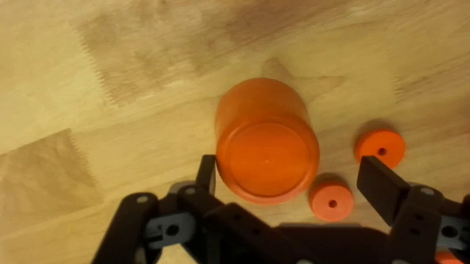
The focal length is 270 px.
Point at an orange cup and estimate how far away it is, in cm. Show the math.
Position in the image: (268, 153)
Opposite edges: (217, 143), (316, 138)
Apparent size = √((316 - 217)² + (143 - 138)²) = 99 px
Actual size ≈ 5.7 cm
Depth = focal length · actual size / apparent size = 270 · 5.7 / 99 = 15.5 cm
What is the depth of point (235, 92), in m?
0.201
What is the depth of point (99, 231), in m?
0.264
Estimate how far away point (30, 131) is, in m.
0.239
